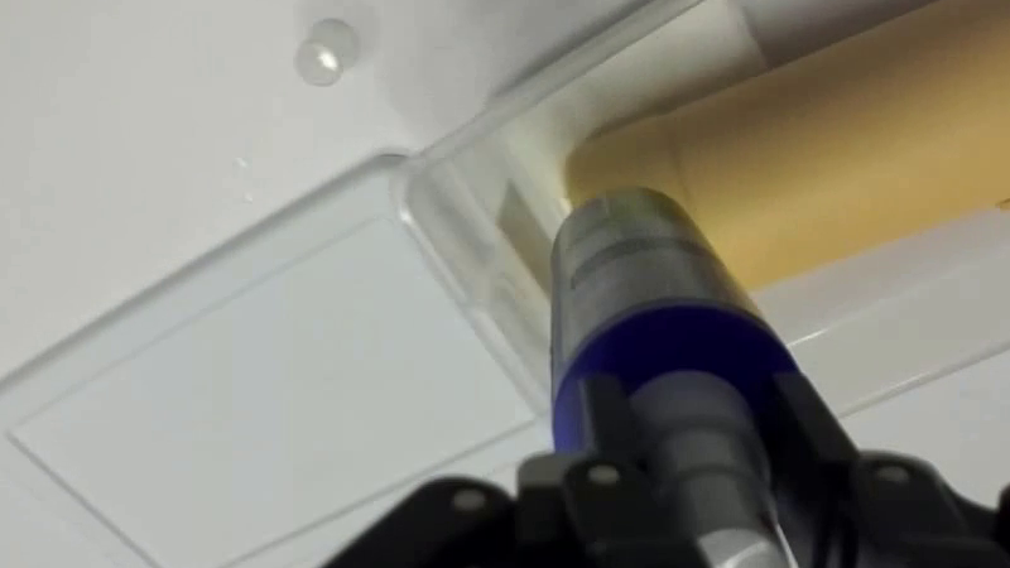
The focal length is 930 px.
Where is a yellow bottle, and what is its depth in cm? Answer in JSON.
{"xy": [955, 112], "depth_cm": 36.7}
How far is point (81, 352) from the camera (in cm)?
53.5
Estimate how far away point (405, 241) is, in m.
0.487
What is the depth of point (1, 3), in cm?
43.3
